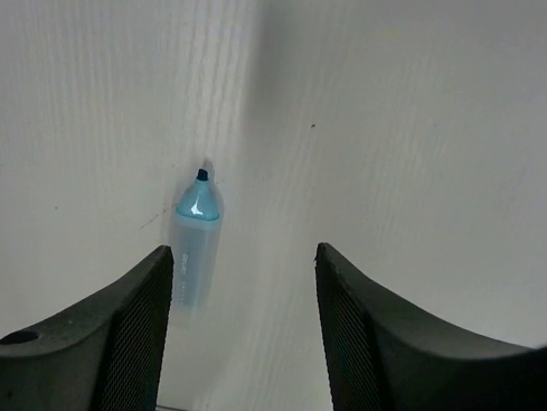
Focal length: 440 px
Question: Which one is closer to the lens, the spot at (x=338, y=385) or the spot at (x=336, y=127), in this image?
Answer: the spot at (x=338, y=385)

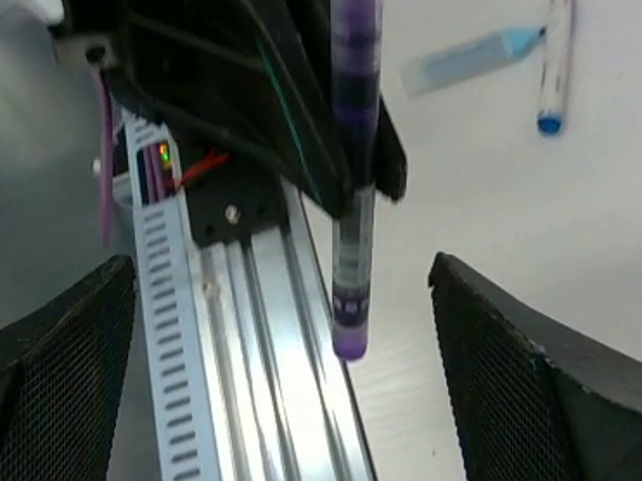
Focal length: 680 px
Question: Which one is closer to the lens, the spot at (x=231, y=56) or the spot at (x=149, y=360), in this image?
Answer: the spot at (x=231, y=56)

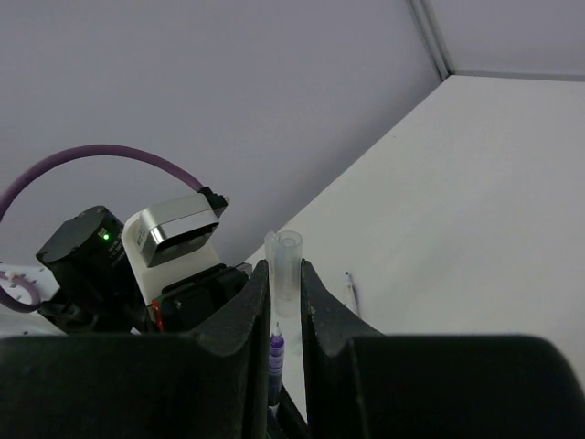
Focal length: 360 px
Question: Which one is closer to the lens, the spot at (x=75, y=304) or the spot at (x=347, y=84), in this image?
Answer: the spot at (x=75, y=304)

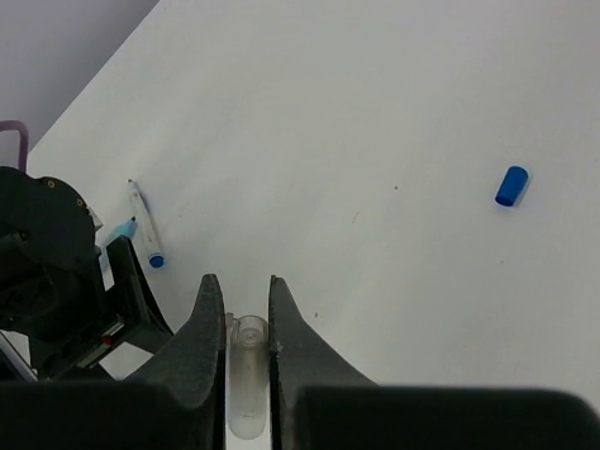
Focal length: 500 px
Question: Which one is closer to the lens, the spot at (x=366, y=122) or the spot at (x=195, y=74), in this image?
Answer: the spot at (x=366, y=122)

